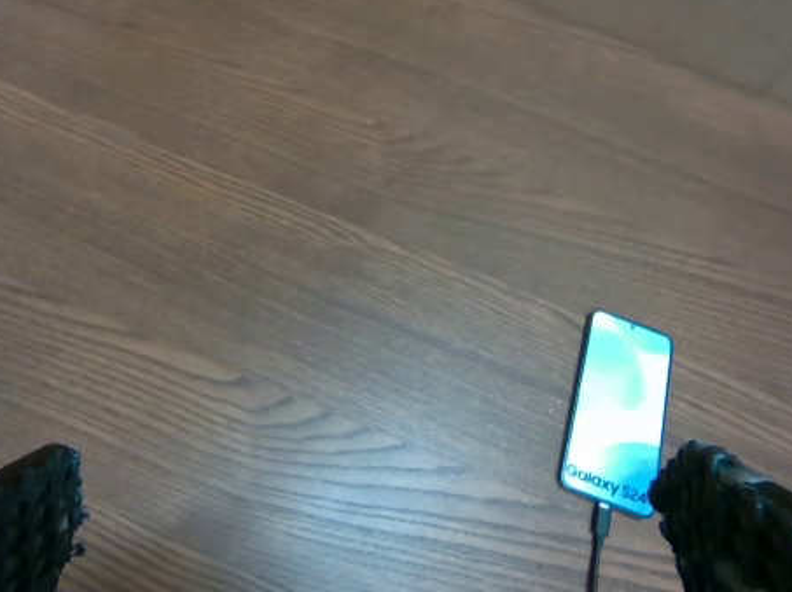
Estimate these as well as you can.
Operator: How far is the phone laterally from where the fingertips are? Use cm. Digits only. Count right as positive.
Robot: 21
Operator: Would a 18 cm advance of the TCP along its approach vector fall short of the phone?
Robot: yes
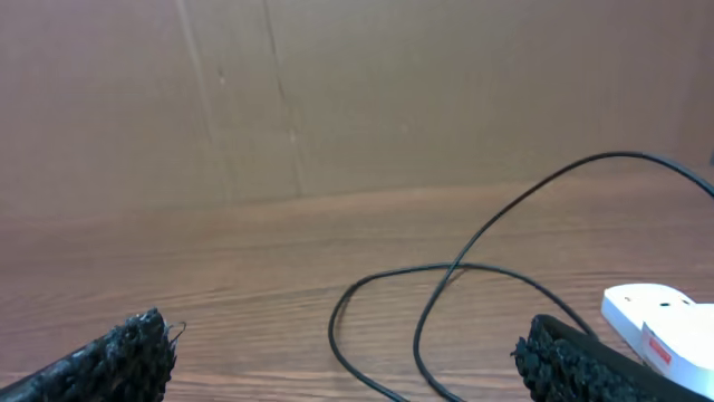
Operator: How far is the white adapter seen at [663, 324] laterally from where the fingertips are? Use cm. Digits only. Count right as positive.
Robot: 22
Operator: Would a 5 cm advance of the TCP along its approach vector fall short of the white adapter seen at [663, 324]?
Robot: yes
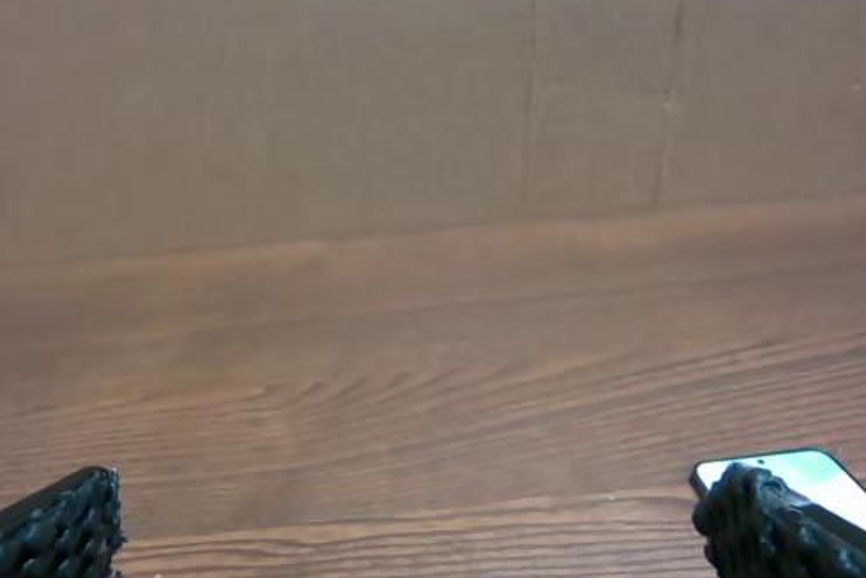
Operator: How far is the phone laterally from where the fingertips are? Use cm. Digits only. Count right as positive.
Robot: 22
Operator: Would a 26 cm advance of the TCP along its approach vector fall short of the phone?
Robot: no
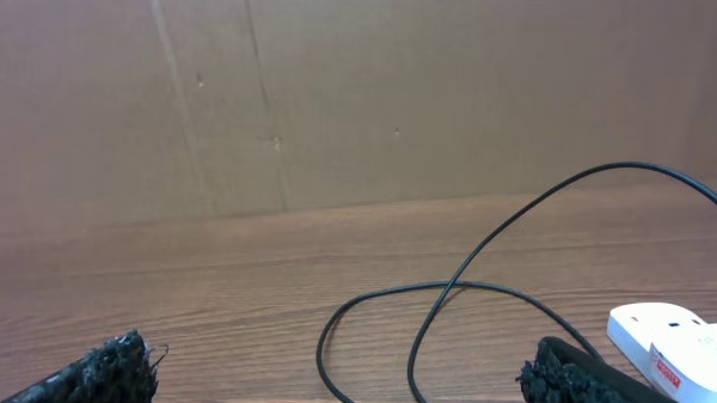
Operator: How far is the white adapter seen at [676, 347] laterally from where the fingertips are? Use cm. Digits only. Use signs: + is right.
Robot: 21
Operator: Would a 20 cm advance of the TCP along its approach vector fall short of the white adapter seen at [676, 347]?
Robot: no
